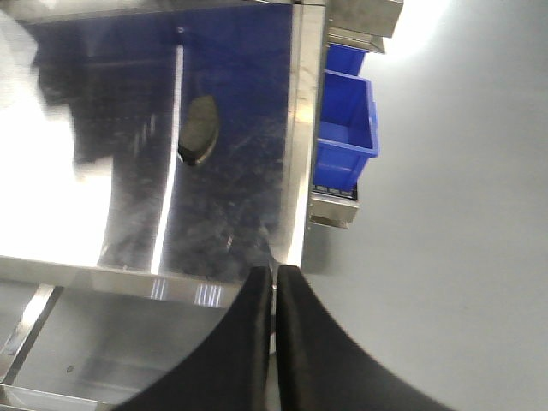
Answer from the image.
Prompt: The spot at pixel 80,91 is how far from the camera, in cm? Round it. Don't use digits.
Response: fifty-two centimetres

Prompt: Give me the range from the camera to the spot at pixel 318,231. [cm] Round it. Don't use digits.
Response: one hundred thirty-seven centimetres

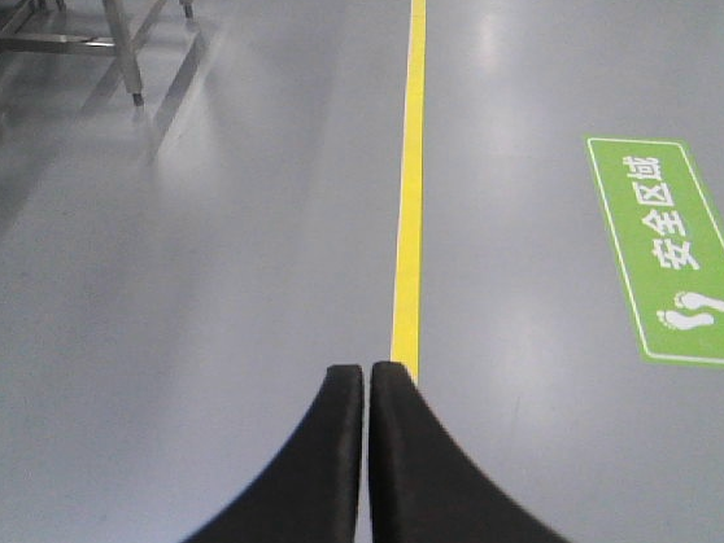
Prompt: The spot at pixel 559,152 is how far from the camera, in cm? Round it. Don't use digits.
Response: one hundred seventy-nine centimetres

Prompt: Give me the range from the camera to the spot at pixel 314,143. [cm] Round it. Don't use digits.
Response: one hundred seventy-nine centimetres

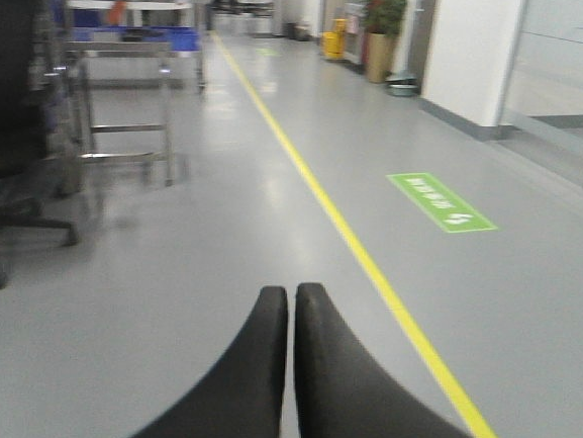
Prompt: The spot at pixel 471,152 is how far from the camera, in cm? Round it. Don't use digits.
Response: three hundred fifty centimetres

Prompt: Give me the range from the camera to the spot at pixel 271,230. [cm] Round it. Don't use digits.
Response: two hundred thirty-four centimetres

